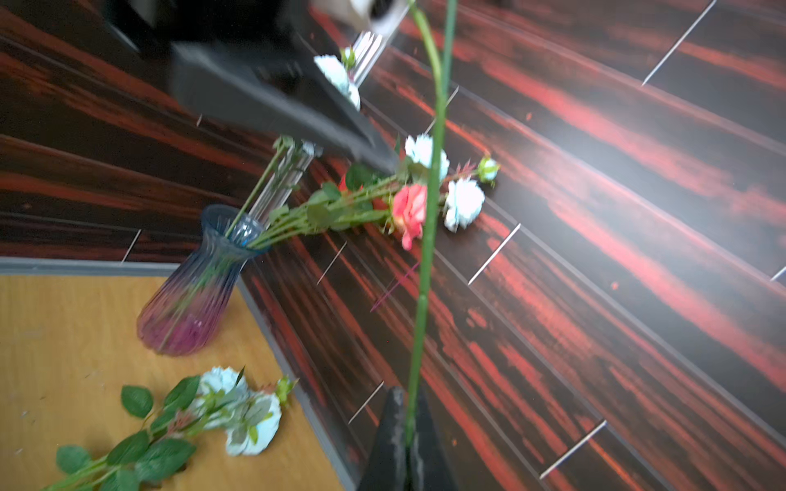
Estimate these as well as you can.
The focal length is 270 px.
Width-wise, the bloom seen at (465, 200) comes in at 50 mm.
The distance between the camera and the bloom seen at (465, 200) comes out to 383 mm.
